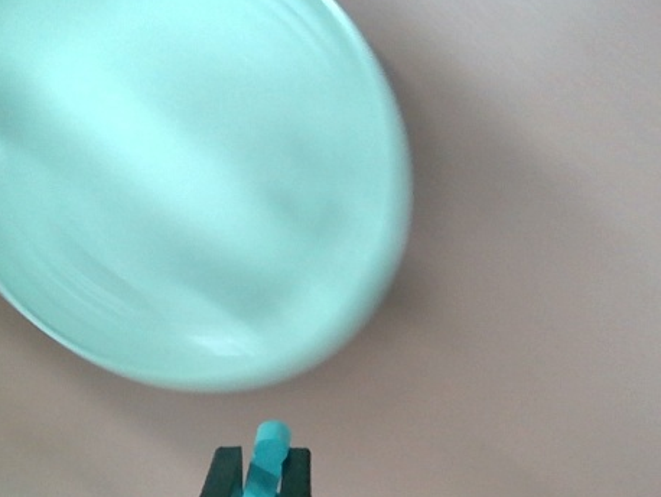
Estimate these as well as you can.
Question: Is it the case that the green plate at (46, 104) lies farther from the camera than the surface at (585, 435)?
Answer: No.

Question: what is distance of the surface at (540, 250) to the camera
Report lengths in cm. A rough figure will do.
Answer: 25 cm.

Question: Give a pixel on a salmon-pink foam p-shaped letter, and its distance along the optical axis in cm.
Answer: No salmon-pink foam p-shaped letter in view.

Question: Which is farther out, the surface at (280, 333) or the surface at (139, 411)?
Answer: The surface at (139, 411).

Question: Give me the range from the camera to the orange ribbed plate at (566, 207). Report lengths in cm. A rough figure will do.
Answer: Not in view.

